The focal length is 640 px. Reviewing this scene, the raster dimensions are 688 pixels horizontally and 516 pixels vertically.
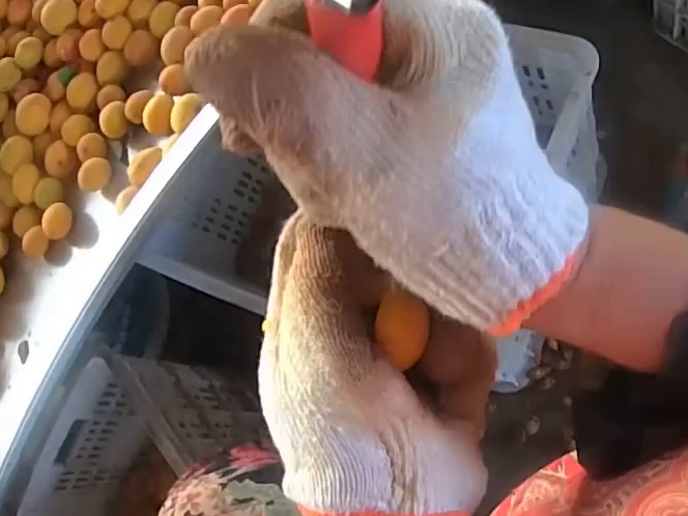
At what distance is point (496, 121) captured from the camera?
0.526 feet

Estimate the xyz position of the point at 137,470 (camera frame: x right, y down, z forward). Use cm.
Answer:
(-36.8, 33.0, 99.5)

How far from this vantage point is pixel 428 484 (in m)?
0.202

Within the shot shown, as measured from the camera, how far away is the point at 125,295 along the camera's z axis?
0.942m

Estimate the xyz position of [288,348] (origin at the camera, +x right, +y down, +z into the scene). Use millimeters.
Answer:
(-19, 30, 213)

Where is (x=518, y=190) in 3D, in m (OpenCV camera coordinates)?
(0.046, -0.018, 0.166)

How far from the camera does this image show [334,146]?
0.509 feet

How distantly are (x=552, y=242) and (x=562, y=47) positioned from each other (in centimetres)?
49.1

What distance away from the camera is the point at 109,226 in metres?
0.628

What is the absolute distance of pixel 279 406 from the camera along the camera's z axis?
21.1cm

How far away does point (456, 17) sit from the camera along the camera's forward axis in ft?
0.518

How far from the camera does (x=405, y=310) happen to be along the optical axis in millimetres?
222

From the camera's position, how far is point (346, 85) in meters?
0.151
